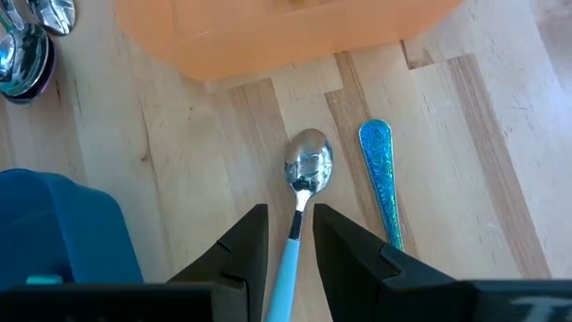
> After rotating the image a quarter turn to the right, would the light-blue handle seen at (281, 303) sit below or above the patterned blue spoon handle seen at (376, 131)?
above
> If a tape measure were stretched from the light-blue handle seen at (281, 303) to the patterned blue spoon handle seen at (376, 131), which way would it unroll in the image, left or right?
right
